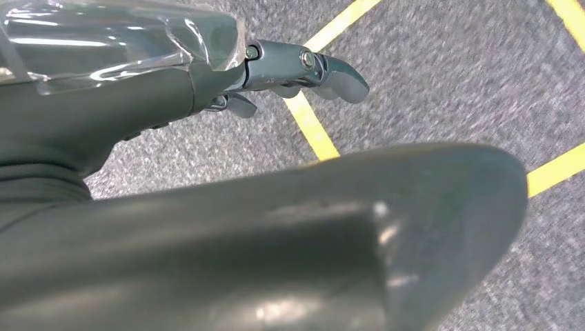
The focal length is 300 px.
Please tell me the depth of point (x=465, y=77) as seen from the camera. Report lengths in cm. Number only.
54.6
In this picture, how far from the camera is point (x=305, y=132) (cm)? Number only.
61.6
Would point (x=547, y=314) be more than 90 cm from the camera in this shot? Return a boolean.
False
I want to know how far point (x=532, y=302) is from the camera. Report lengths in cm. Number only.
57.2
